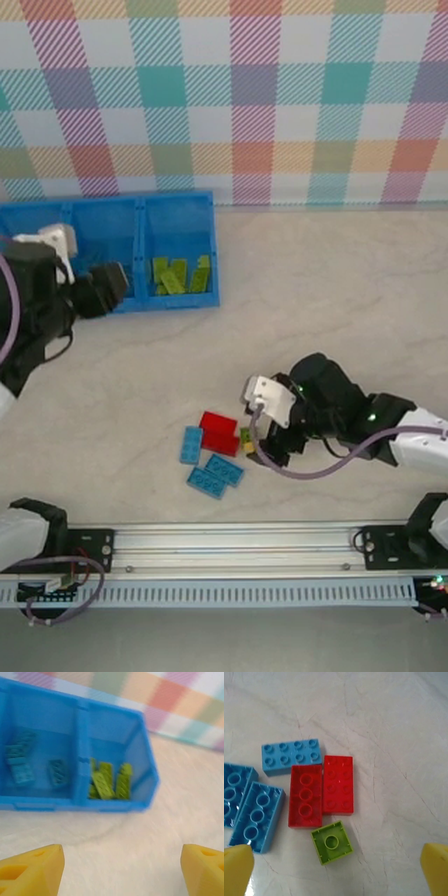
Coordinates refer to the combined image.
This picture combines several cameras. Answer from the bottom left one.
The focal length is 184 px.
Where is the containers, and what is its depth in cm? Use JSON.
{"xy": [68, 805], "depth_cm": 33.9}
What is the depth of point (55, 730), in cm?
46.3
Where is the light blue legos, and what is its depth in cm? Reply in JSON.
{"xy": [21, 761], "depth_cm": 36.6}
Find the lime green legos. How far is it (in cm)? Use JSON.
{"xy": [107, 781], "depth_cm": 42.7}
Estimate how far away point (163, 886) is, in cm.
38.6
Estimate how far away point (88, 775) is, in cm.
31.7
